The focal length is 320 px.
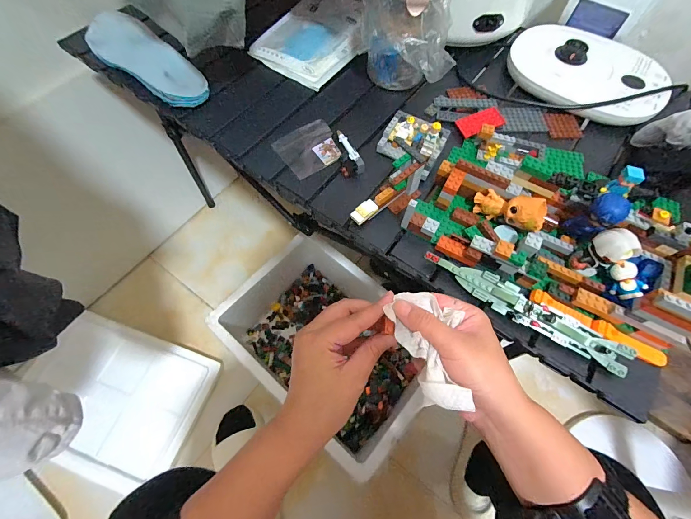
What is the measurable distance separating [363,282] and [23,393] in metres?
0.518

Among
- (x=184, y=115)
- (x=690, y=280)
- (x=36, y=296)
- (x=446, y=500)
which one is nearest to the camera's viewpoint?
(x=690, y=280)

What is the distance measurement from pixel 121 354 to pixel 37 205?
14.55 inches

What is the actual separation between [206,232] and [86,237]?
0.891ft

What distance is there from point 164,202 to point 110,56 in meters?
0.434

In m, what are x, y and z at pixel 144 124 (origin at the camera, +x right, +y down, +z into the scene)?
(-0.495, -0.334, 0.797)

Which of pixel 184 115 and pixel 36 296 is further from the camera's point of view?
pixel 184 115

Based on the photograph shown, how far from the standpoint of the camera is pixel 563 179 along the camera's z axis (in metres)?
0.352

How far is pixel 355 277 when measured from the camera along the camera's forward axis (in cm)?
69.1

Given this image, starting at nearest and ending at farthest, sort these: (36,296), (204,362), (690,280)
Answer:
(690,280)
(36,296)
(204,362)

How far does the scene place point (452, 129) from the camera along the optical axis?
472 millimetres

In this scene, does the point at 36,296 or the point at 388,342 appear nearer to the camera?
the point at 388,342

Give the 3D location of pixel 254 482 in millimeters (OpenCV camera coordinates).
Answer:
(-69, 169, 246)

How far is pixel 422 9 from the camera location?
397 mm

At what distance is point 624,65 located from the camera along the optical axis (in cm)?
50.6

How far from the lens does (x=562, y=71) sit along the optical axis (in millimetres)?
501

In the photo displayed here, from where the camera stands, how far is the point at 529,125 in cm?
47.9

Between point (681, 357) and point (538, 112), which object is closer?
point (538, 112)

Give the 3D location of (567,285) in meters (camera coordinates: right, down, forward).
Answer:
(0.244, 0.028, 0.356)

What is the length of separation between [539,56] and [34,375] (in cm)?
116.0

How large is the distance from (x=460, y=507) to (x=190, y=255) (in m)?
0.879

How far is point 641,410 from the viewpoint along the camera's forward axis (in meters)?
0.316

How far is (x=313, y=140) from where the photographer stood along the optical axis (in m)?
0.454
